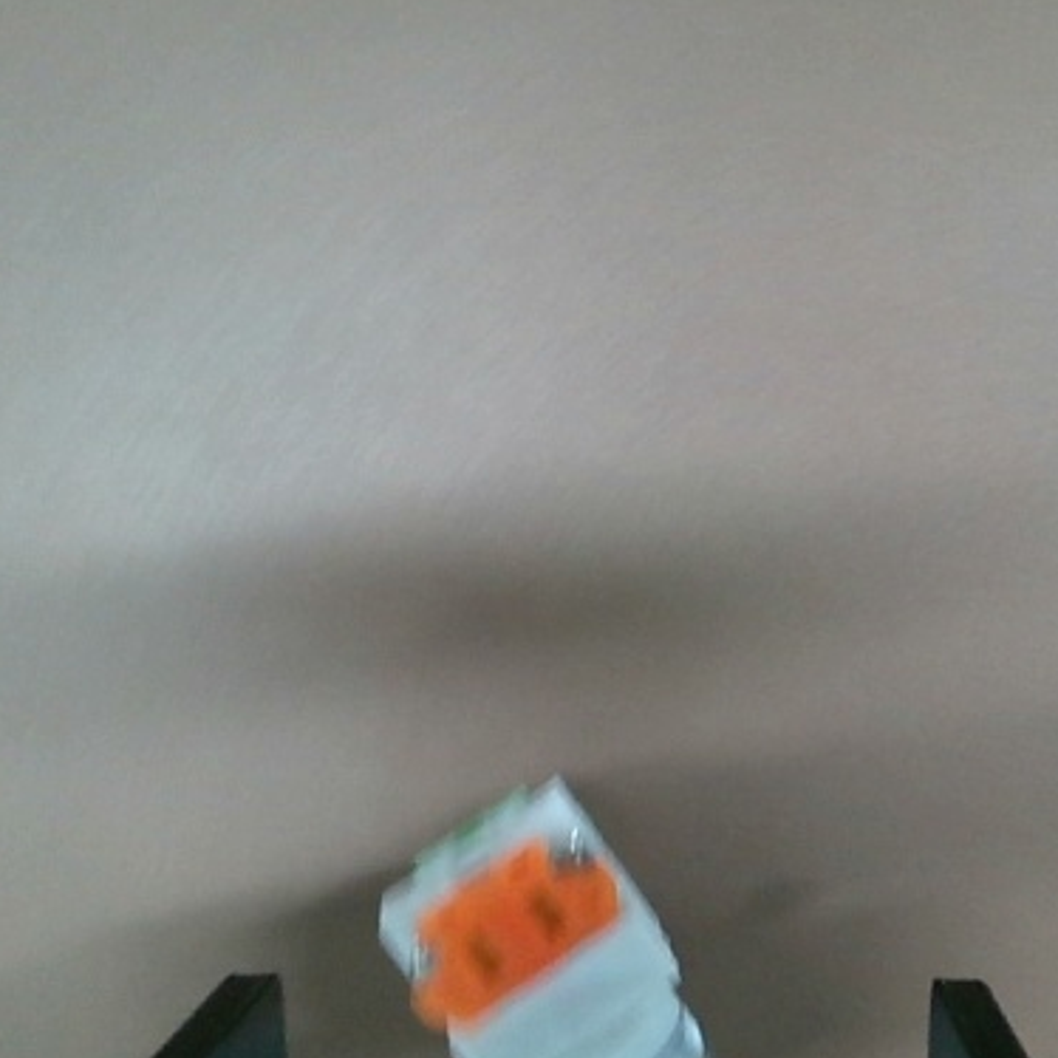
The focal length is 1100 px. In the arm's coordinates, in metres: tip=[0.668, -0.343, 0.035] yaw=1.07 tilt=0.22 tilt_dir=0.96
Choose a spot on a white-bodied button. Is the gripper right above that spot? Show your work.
White-bodied button: at (536, 968)
Spot straight below the gripper: (590, 942)
Gap right in the image ≈ -0.010 m
Gap up in the image ≈ -0.003 m
Image right, in the arm's axes = (cos(yaw), sin(yaw)) = (cos(1.07), sin(1.07)) = (0.480, 0.877)
Image up, in the arm's axes = (-sin(yaw), cos(yaw)) = (-0.877, 0.480)
Move = gap right × image right + gap up × image up = -0.010 × (0.480, 0.877) + (-0.003) × (-0.877, 0.480) = (-0.002, -0.010) m
Goal = tip + move = (0.668, -0.343) + (-0.002, -0.010) = (0.666, -0.353) m
Distance to move = √((-0.002)² + (-0.010)²) = 0.010 m
Lined up (within 0.02 m)? 0.010 < 0.02, so yes
